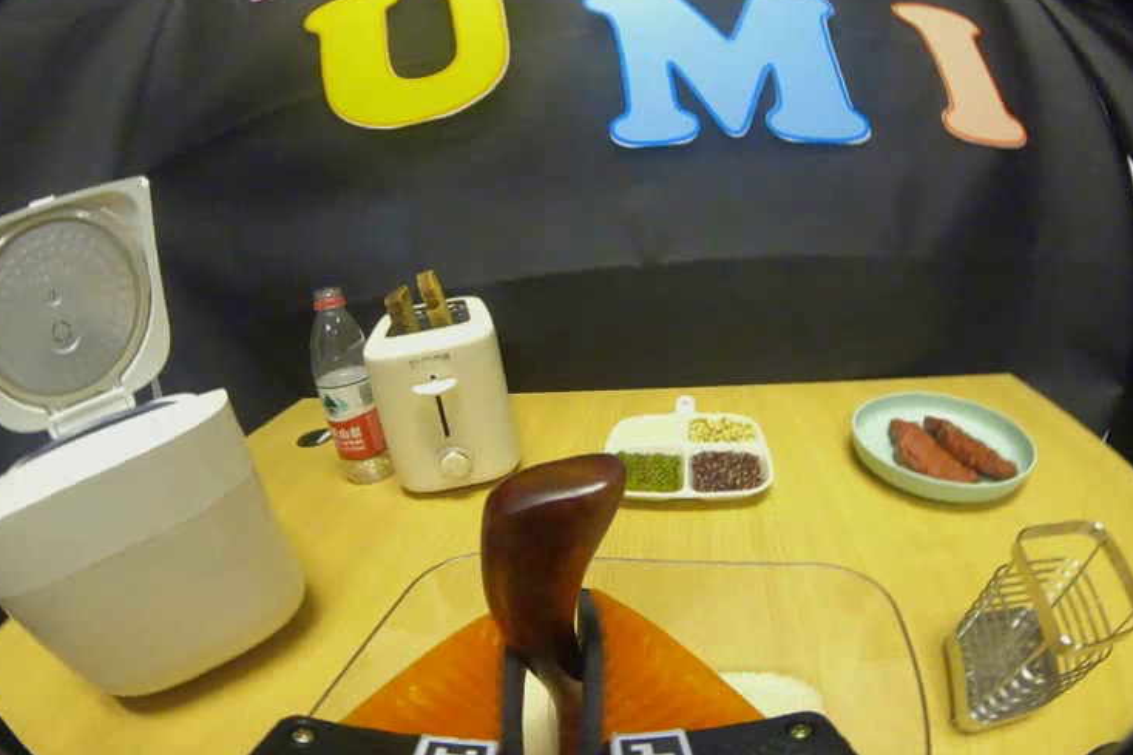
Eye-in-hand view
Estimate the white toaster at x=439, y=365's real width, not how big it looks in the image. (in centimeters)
12.4 cm

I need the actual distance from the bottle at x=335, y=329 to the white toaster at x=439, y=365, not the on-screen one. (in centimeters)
13.2 cm

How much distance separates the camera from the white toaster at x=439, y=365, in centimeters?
42.9 cm

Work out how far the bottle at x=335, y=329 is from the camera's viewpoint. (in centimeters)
46.3 cm

